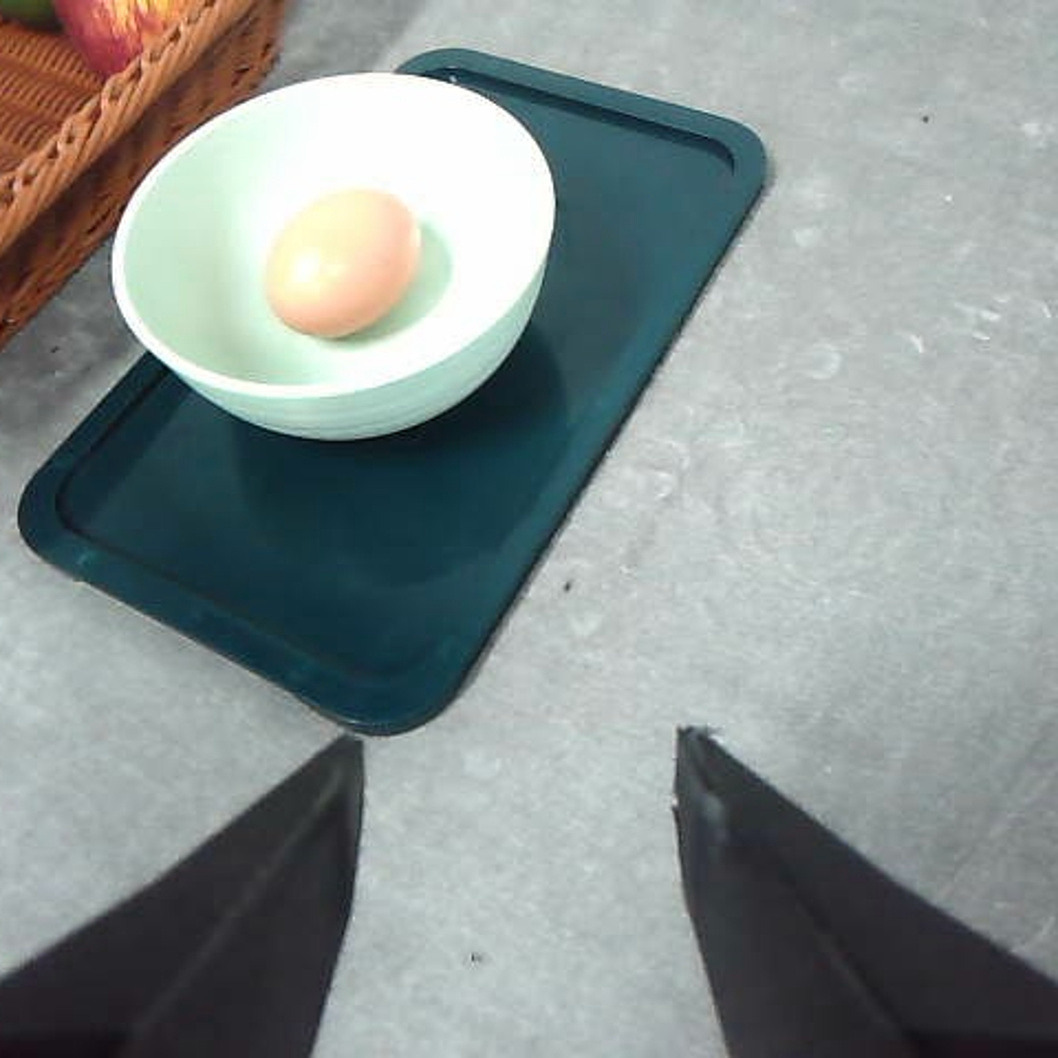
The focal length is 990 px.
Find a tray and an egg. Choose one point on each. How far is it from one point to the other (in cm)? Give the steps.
Tray: pixel (355, 571), depth ≈ 30.7 cm
Egg: pixel (342, 265), depth ≈ 31.5 cm
Gap across the image ≈ 9.7 cm
Depth gap = 31.5 - 30.7 = 0.8 cm
Total distance = √(gap across the image² + depth gap²) = √(9.7² + 0.8²) = 9.7 cm
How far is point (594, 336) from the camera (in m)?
0.344
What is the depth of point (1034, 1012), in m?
0.069
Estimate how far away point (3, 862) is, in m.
0.277
